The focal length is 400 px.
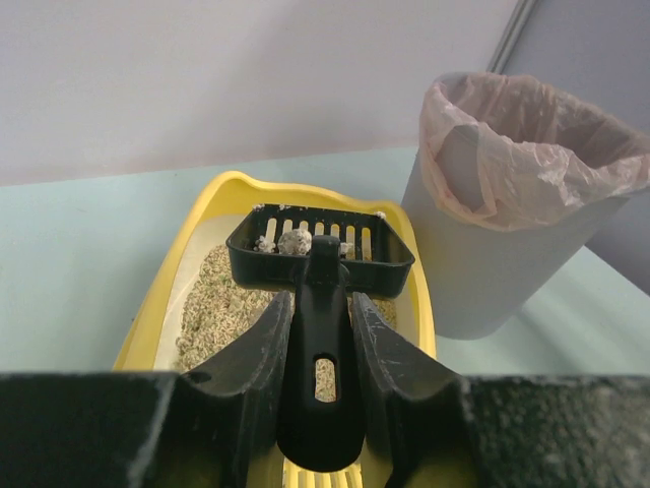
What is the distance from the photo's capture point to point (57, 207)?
55.0cm

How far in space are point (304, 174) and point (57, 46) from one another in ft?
1.313

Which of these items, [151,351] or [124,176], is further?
[124,176]

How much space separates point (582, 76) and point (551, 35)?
0.110 m

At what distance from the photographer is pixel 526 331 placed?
562 millimetres

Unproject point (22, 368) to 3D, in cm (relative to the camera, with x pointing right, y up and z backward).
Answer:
(-30.0, -11.9, -38.6)

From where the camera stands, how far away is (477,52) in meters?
0.849

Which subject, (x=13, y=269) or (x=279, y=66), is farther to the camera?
(x=279, y=66)

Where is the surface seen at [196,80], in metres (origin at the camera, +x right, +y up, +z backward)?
(-0.203, 0.255, -0.605)

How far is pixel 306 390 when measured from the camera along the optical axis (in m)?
0.100

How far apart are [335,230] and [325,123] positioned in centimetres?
56.1

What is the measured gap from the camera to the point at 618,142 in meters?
0.441

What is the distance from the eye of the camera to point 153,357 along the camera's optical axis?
0.988 ft

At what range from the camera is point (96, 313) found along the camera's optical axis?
0.445m

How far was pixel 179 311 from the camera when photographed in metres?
0.446

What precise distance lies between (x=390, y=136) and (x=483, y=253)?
21.77 inches

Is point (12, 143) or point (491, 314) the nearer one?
point (491, 314)

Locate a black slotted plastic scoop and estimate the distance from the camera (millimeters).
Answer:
[320, 250], 155 millimeters
